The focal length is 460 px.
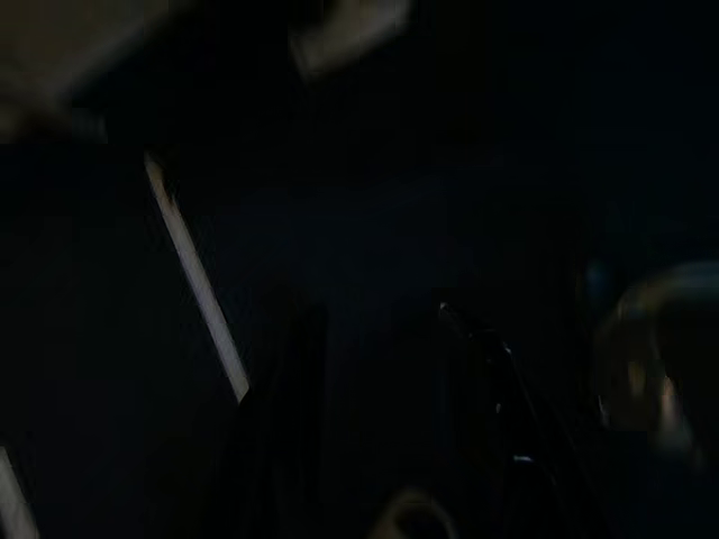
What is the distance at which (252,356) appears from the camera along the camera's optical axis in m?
0.729

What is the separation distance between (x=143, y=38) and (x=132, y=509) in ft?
2.736

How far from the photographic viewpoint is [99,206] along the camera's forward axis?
816mm

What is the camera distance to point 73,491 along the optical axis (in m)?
0.844

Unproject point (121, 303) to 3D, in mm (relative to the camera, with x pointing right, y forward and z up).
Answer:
(-425, 800, -64)

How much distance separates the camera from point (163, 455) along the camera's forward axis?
2.584ft

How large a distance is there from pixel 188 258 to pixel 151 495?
0.427m

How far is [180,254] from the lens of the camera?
766mm

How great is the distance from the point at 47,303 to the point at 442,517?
79.5cm

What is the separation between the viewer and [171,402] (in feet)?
2.555

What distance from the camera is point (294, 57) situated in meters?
0.718

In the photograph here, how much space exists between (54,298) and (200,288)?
1.068 ft

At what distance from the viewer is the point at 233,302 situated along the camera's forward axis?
73.5 cm

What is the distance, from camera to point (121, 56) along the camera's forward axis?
804 mm

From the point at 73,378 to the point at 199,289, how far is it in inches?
12.86

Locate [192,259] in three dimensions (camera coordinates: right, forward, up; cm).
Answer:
(-28.3, 75.9, 1.3)

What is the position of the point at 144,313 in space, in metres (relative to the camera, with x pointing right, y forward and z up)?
(-0.378, 0.787, -0.081)

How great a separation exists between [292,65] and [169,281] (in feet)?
1.342
